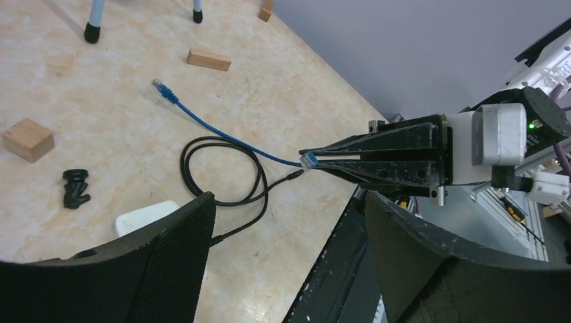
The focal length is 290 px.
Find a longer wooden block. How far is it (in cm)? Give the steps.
Position in the image: (203, 58)
Edges: (188, 55), (230, 64)
Apparent span = sqrt((230 - 188)**2 + (64 - 55)**2) = 43 px
Physical span ~ 7.7 cm
Distance = focal length * physical span / apparent span = 290 * 7.7 / 43 = 51.9 cm
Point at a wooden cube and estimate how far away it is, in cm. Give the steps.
Position in the image: (28, 138)
Edges: (19, 156), (37, 123)
Apparent span = sqrt((37 - 19)**2 + (156 - 123)**2) = 38 px
Physical span ~ 3.9 cm
Distance = focal length * physical span / apparent span = 290 * 3.9 / 38 = 29.8 cm
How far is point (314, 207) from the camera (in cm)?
49.2
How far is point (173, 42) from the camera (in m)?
0.527
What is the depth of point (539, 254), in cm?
81.7
